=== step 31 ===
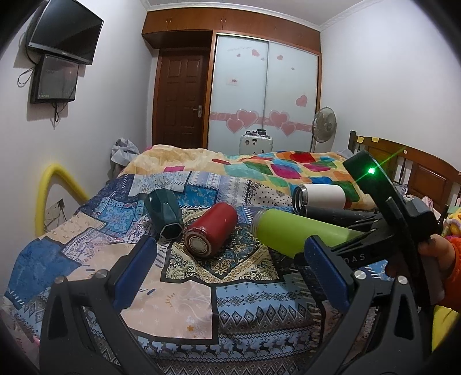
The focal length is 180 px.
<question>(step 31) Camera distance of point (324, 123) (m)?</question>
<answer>1.69 m</answer>
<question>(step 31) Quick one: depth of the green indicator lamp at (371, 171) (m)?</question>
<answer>0.12 m</answer>
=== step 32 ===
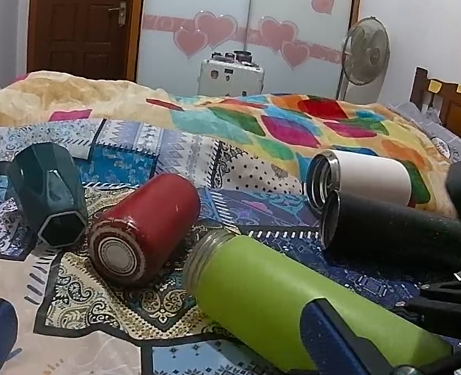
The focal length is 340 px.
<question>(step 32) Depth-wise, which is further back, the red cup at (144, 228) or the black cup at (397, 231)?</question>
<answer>The black cup</answer>
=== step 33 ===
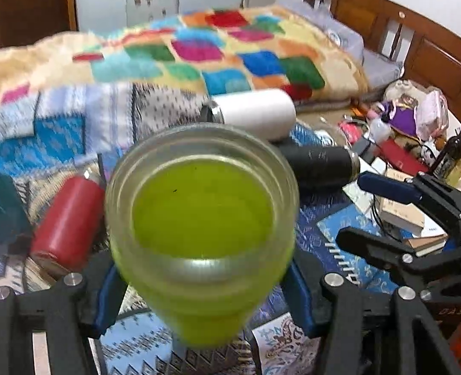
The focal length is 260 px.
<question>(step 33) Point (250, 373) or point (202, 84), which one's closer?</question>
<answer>Point (250, 373)</answer>
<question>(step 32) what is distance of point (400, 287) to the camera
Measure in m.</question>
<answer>0.31 m</answer>
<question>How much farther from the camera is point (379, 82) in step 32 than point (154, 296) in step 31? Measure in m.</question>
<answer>1.82 m</answer>
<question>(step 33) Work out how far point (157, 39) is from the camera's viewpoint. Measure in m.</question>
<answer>0.73 m</answer>
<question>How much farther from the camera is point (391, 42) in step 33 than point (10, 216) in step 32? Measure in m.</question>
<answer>0.75 m</answer>
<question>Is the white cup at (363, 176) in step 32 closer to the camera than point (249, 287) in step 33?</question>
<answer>No</answer>
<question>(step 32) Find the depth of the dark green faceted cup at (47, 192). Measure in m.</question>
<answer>0.26 m</answer>
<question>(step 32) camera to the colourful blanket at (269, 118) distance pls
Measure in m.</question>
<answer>0.94 m</answer>
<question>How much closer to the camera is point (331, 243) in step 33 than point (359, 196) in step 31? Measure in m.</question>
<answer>0.49 m</answer>
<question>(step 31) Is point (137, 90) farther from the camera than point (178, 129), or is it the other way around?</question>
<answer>Point (178, 129)</answer>
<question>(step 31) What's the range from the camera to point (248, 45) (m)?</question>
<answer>1.76 m</answer>
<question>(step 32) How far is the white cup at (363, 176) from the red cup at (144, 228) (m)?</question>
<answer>0.28 m</answer>
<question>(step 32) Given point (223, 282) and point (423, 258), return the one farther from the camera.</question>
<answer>Point (423, 258)</answer>
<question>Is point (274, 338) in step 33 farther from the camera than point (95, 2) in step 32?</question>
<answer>No</answer>
